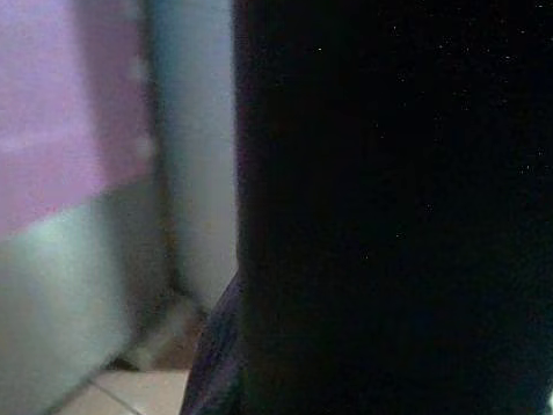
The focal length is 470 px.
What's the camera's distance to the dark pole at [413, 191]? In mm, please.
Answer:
The camera is 58 mm from the dark pole at [413, 191].
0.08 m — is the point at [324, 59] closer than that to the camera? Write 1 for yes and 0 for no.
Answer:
1
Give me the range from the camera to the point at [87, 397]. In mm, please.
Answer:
Approximately 966 mm.
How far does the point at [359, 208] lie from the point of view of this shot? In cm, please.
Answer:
Roughly 6 cm.
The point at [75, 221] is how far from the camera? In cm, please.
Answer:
Roughly 79 cm.
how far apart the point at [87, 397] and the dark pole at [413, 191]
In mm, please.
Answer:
I get 1063 mm.
